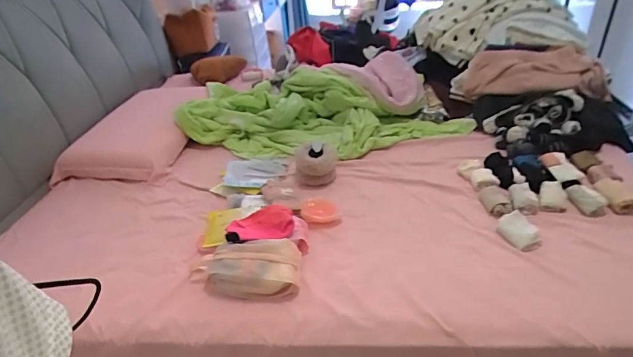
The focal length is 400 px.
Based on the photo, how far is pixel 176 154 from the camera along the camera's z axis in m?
1.668

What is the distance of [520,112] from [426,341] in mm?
915

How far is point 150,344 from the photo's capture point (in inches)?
37.21

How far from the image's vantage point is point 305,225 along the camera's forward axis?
1.157 m

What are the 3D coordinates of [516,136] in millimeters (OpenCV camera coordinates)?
(690, -145, 1395)

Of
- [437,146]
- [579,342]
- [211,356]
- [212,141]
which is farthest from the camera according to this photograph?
[212,141]

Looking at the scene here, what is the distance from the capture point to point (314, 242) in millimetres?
1138

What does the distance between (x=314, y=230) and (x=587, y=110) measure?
3.244ft

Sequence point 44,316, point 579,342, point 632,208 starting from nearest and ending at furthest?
point 44,316
point 579,342
point 632,208

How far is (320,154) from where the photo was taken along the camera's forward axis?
54.31 inches

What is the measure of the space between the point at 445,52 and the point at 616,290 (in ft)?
3.539

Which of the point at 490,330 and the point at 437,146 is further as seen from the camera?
the point at 437,146

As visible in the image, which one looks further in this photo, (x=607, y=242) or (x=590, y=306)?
(x=607, y=242)

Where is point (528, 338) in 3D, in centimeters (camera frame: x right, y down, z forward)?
(44.4, 33.5, 84.7)

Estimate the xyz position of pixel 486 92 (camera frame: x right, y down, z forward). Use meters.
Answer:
(0.651, -0.331, 1.549)

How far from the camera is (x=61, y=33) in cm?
175.3

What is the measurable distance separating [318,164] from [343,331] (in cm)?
58.8

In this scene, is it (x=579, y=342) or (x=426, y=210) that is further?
(x=426, y=210)

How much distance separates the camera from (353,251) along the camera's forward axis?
3.619 ft

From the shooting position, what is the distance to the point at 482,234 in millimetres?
1082

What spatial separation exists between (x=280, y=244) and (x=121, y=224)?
0.599m

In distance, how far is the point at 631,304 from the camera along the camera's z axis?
2.845ft

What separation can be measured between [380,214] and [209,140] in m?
0.870
